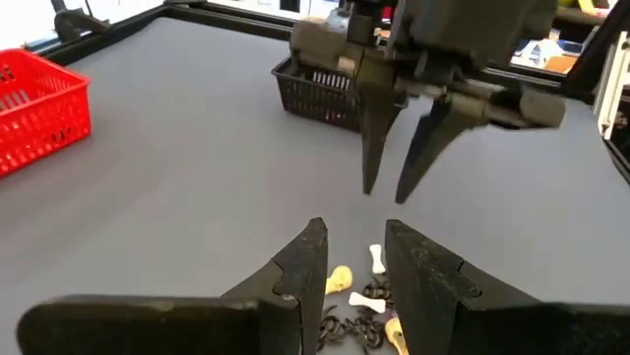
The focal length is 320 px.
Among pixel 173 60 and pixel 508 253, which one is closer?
pixel 508 253

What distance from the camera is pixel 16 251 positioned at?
222mm

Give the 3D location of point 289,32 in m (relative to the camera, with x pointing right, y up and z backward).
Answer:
(-0.048, 0.258, -0.551)

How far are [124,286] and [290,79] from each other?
249 mm

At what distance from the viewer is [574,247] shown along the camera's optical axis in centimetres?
28.3

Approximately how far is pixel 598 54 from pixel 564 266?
38.9 centimetres

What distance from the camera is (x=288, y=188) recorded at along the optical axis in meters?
0.296

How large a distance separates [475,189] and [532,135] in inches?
6.51

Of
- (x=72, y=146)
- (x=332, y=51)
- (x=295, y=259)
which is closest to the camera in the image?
(x=295, y=259)

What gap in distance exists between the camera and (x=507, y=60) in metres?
0.154

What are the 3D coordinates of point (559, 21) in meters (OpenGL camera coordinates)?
(0.545, 0.359, -0.711)

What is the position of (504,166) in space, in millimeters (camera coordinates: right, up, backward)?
(212, 16, -359)

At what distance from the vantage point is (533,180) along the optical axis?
1.132 feet

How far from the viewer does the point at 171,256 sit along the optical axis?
0.763 feet

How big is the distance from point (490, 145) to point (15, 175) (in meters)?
0.486

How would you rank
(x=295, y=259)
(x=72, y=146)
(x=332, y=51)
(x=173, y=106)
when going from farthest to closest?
(x=173, y=106)
(x=72, y=146)
(x=332, y=51)
(x=295, y=259)

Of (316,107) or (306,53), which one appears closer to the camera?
(306,53)

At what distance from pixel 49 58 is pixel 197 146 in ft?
0.821

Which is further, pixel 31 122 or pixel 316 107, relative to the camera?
pixel 316 107

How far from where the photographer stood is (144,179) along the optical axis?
0.934ft

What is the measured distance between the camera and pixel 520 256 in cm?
26.7

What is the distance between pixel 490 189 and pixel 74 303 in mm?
356

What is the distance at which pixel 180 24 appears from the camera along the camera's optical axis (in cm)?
55.6
